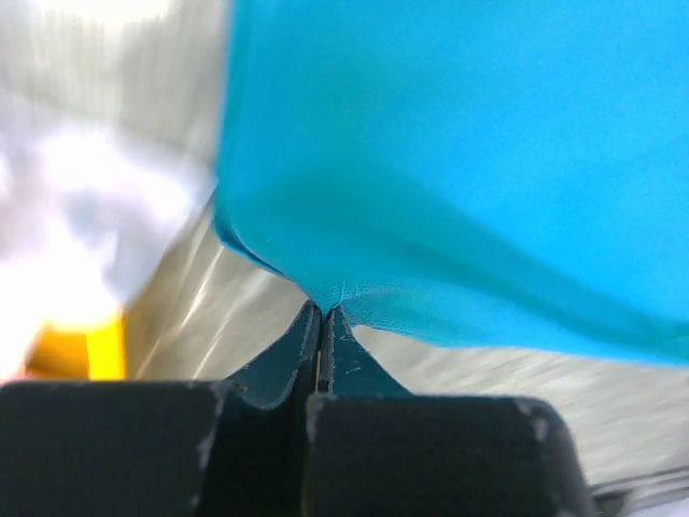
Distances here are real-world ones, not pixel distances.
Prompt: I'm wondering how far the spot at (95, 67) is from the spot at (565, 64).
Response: 221 millimetres

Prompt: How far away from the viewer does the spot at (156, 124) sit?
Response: 181 millimetres

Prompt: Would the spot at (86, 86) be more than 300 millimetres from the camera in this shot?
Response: no

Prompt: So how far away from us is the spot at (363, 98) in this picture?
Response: 203 millimetres

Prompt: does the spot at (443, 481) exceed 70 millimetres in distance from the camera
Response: no

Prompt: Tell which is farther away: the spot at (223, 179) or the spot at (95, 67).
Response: the spot at (223, 179)

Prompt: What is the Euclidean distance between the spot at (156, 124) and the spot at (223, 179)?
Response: 37 millimetres

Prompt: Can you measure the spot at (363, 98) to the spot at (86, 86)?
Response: 118 millimetres

